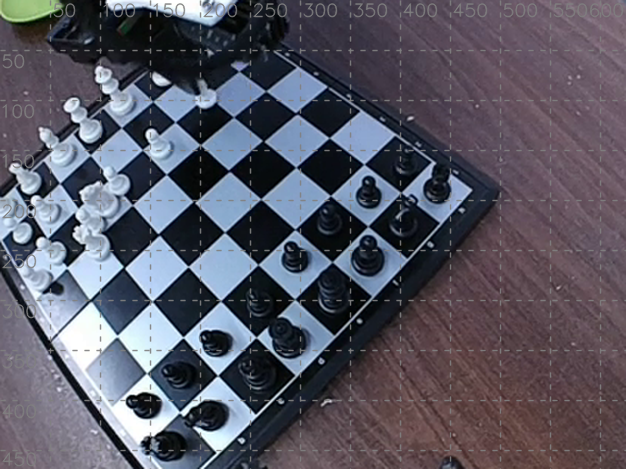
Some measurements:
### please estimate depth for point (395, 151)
approximately 12.9 inches

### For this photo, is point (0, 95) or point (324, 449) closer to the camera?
point (324, 449)

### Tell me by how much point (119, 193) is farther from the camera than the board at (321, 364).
approximately 2.2 inches

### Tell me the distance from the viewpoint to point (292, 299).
approximately 11.5 inches

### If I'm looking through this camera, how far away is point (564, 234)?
approximately 12.1 inches

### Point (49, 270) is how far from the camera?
approximately 12.4 inches

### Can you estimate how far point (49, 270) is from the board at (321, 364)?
approximately 7.7 inches

